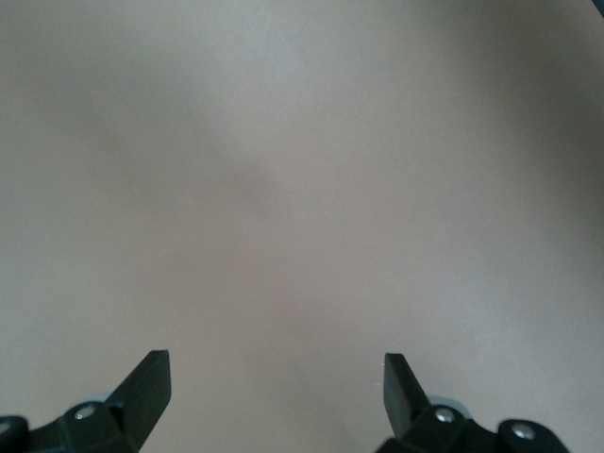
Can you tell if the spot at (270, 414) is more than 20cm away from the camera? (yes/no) yes
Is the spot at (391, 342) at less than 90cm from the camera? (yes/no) yes
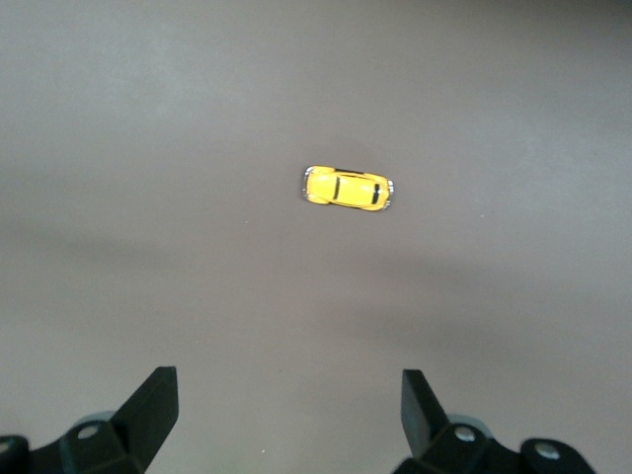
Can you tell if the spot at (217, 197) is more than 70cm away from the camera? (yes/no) no
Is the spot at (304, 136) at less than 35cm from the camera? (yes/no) no
